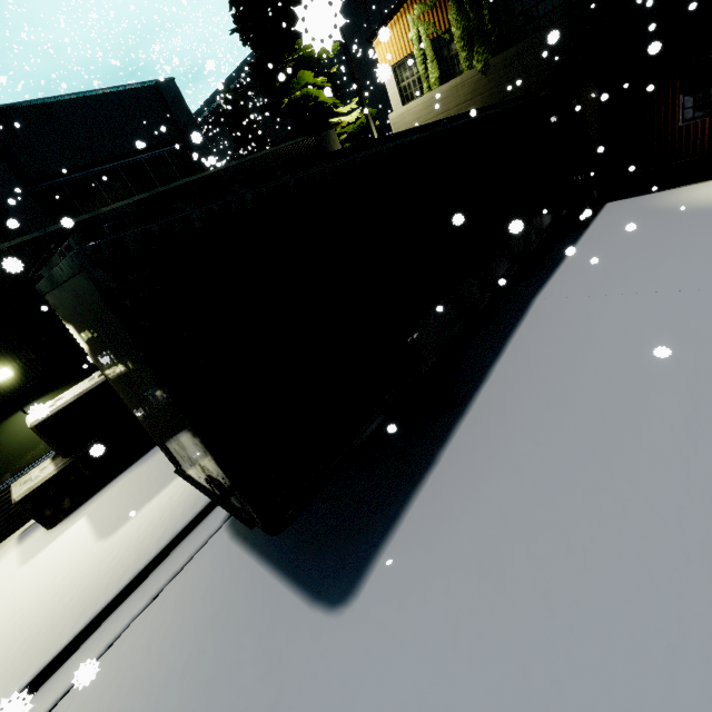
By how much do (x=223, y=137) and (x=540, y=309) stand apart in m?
49.8

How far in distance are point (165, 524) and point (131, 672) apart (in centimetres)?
197

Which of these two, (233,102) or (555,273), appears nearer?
(555,273)

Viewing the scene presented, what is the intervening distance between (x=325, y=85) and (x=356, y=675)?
19.1 metres

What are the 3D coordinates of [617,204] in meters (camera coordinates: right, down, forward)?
(8.96, -5.19, 12.17)

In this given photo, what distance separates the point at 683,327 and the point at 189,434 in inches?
272

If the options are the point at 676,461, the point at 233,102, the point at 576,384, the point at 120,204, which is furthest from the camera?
the point at 233,102

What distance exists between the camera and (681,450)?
3934mm

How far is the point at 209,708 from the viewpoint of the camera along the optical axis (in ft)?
11.9

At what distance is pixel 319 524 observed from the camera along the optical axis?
4988mm

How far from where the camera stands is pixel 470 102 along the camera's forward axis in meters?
13.4

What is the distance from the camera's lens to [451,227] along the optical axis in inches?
205

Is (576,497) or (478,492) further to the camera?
(478,492)

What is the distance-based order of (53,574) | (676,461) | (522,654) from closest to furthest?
(522,654)
(676,461)
(53,574)

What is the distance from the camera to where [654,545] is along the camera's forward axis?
330cm

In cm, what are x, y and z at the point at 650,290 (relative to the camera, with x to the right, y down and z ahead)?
(534, -118, 646)

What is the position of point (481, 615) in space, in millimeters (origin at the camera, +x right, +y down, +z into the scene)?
(1184, 2457, 3367)

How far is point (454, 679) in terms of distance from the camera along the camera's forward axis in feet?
10.1

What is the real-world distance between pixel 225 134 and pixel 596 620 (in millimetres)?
53576

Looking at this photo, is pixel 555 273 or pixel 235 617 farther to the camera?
pixel 555 273

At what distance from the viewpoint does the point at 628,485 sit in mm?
3828

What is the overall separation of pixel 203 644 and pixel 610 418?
5724 millimetres

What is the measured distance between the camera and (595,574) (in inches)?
130
